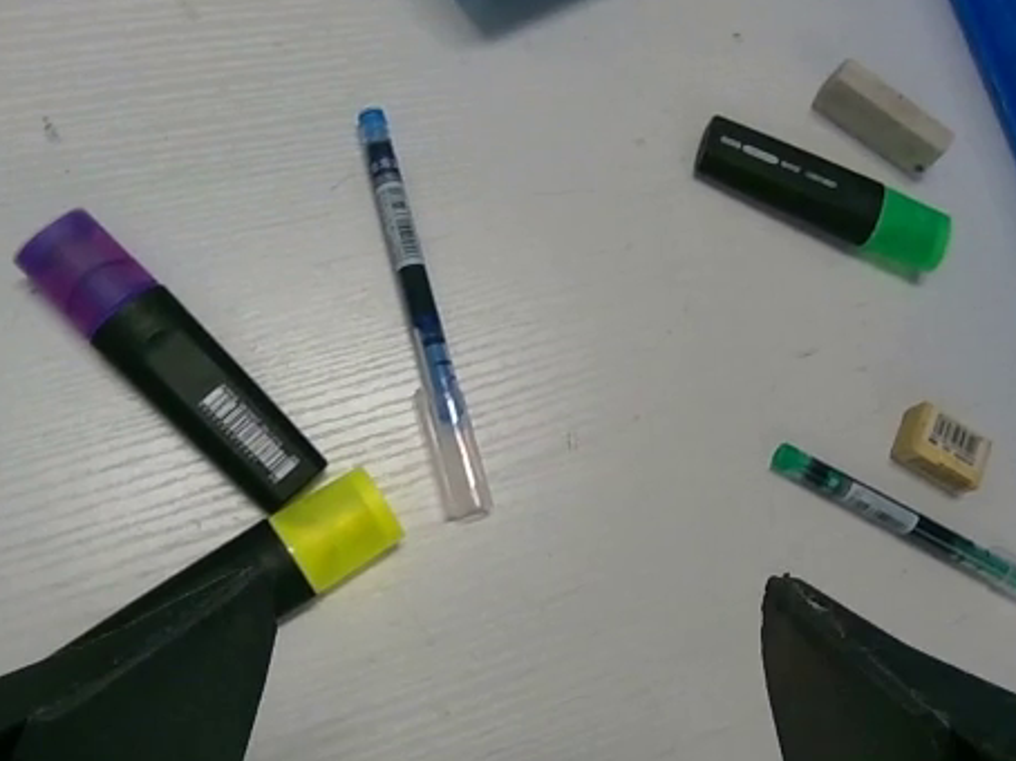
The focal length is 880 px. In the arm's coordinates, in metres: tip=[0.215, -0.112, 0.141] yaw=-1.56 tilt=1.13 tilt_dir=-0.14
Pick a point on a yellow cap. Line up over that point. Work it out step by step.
Yellow cap: at (334, 529)
Where the gripper would land: (400, 635)
Gap right in the picture ≈ -0.023 m
Gap up in the picture ≈ 0.029 m
Picture right, in the arm's axes = (cos(yaw), sin(yaw)) = (cos(-1.56), sin(-1.56)) = (0.011, -1.000)
Picture up, in the arm's axes = (-sin(yaw), cos(yaw)) = (1.000, 0.011)
Move = gap right * picture right + gap up * picture up = -0.023 * (0.011, -1.000) + 0.029 * (1.000, 0.011) = (0.029, 0.023) m
New position = tip + move = (0.215, -0.112) + (0.029, 0.023) = (0.244, -0.089) m
Distance to move = sqrt(0.029^2 + 0.023^2) = 0.037 m
Lined up to begin with (within 0.02 m)? 0.037 >= 0.02, so no
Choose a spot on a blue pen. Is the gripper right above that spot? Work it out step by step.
Blue pen: at (444, 417)
Where the gripper would land: (400, 635)
Gap right in the picture ≈ 0.011 m
Gap up in the picture ≈ 0.069 m
Picture right, in the arm's axes = (cos(yaw), sin(yaw)) = (cos(-1.56), sin(-1.56)) = (0.011, -1.000)
Picture up, in the arm's axes = (-sin(yaw), cos(yaw)) = (1.000, 0.011)
Move = gap right * picture right + gap up * picture up = 0.011 * (0.011, -1.000) + 0.069 * (1.000, 0.011) = (0.069, -0.010) m
New position = tip + move = (0.215, -0.112) + (0.069, -0.010) = (0.284, -0.122) m
Distance to move = sqrt(0.069^2 + (-0.010)^2) = 0.070 m
Lined up (within 0.02 m)? 0.070 >= 0.02, so no
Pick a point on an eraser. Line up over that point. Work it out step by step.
Eraser: at (858, 99)
Where the gripper would land: (400, 635)
Gap right in the picture ≈ 0.167 m
Gap up in the picture ≈ 0.209 m
Picture right, in the arm's axes = (cos(yaw), sin(yaw)) = (cos(-1.56), sin(-1.56)) = (0.011, -1.000)
Picture up, in the arm's axes = (-sin(yaw), cos(yaw)) = (1.000, 0.011)
Move = gap right * picture right + gap up * picture up = 0.167 * (0.011, -1.000) + 0.209 * (1.000, 0.011) = (0.211, -0.165) m
New position = tip + move = (0.215, -0.112) + (0.211, -0.165) = (0.426, -0.277) m
Distance to move = sqrt(0.211^2 + (-0.165)^2) = 0.268 m
Lined up to begin with (within 0.02 m)? 0.268 >= 0.02, so no
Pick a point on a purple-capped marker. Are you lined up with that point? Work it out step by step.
Purple-capped marker: at (77, 262)
Where the gripper would land: (400, 635)
Gap right in the picture ≈ -0.099 m
Gap up in the picture ≈ 0.102 m
Picture right, in the arm's axes = (cos(yaw), sin(yaw)) = (cos(-1.56), sin(-1.56)) = (0.011, -1.000)
Picture up, in the arm's axes = (-sin(yaw), cos(yaw)) = (1.000, 0.011)
Move = gap right * picture right + gap up * picture up = -0.099 * (0.011, -1.000) + 0.102 * (1.000, 0.011) = (0.101, 0.100) m
New position = tip + move = (0.215, -0.112) + (0.101, 0.100) = (0.316, -0.012) m
Distance to move = sqrt(0.101^2 + 0.100^2) = 0.142 m
Lined up (within 0.02 m)? 0.142 >= 0.02, so no
